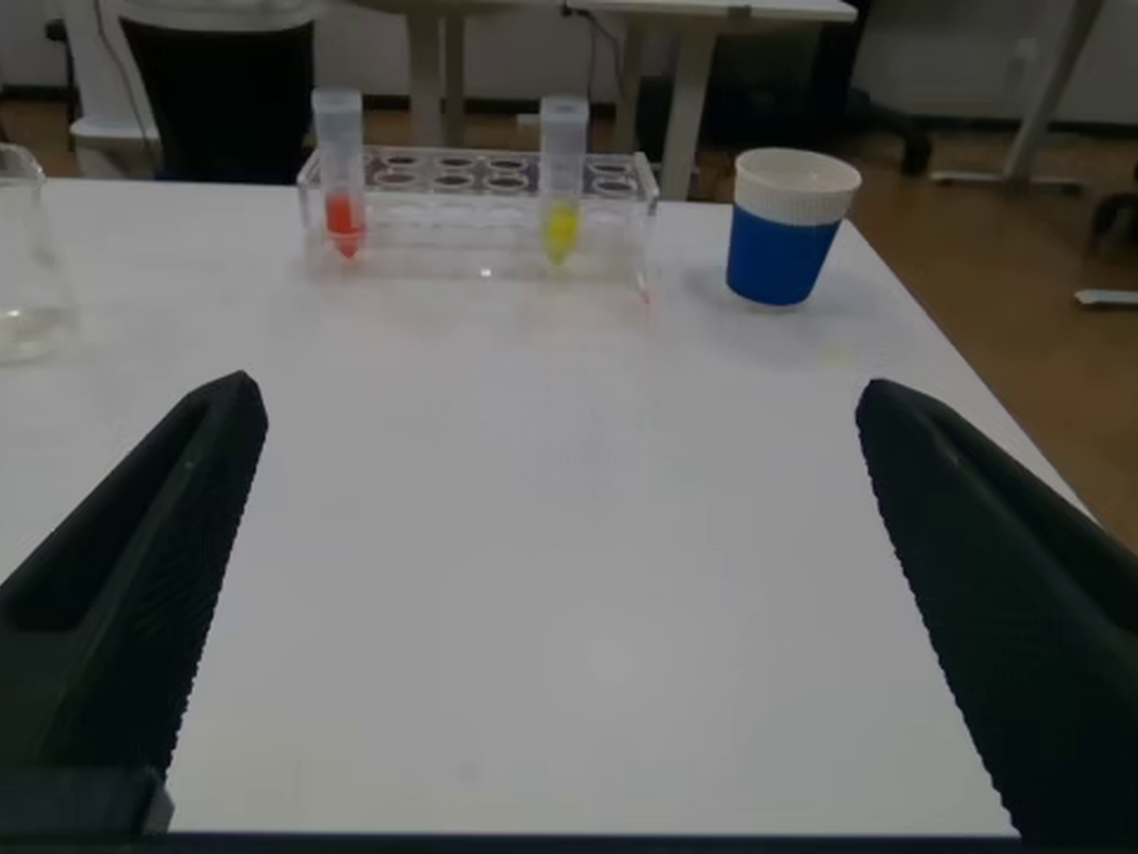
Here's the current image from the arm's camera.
To grasp the blue-and-white paper cup, the gripper must open about 0.06 meters.
Measured end to end, the blue-and-white paper cup is approximately 0.10 meters.
The z-distance from the camera to the blue-and-white paper cup is 0.50 meters.
